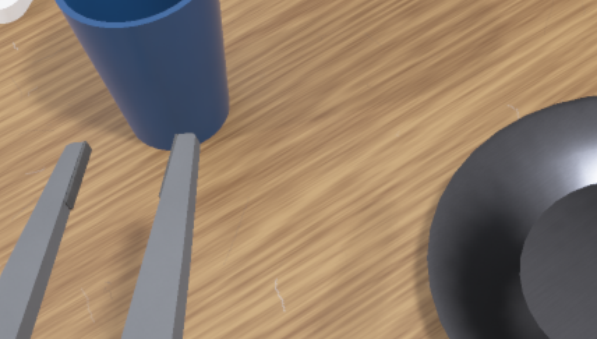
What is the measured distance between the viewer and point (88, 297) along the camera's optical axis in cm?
46.4

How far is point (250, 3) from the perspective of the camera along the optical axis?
1.836 ft

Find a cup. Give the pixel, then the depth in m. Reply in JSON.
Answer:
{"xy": [162, 49], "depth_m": 0.444}

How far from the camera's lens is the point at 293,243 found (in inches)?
18.38

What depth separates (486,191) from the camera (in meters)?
0.454

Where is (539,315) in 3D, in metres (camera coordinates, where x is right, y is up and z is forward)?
(0.093, -0.056, 0.427)

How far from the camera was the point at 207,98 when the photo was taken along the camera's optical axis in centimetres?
48.6

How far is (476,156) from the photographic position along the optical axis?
0.461 m

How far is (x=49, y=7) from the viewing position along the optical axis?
1.895 feet

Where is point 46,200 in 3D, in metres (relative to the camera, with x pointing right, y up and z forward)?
(-0.089, -0.011, 0.389)

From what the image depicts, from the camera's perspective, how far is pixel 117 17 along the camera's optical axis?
49.7cm
